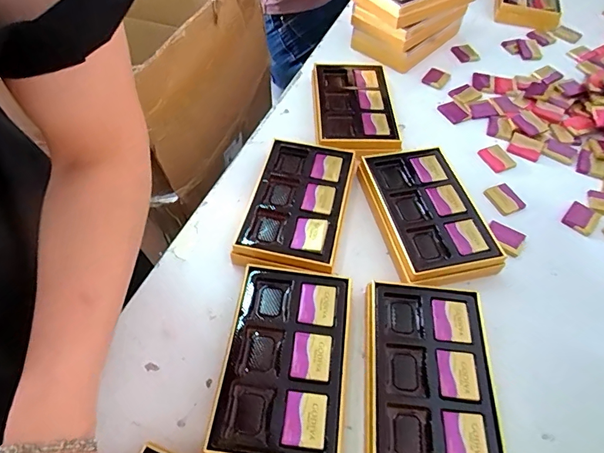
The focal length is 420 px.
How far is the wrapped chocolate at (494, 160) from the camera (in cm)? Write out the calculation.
Endpoints: (477, 152), (516, 165)
Actual size ≈ 5.2 cm
Apparent size = √((516 - 477)² + (165 - 152)²) = 41 px
Depth = focal length × actual size / apparent size = 420 × 5.2 / 41 = 53.3 cm
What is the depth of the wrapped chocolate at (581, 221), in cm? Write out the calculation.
Endpoints: (567, 210), (596, 227)
Actual size ≈ 3.8 cm
Apparent size = √((596 - 567)² + (227 - 210)²) = 34 px
Depth = focal length × actual size / apparent size = 420 × 3.8 / 34 = 46.9 cm
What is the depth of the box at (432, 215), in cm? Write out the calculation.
Endpoints: (402, 152), (459, 281)
Actual size ≈ 15.6 cm
Apparent size = √((459 - 402)² + (281 - 152)²) = 141 px
Depth = focal length × actual size / apparent size = 420 × 15.6 / 141 = 46.5 cm
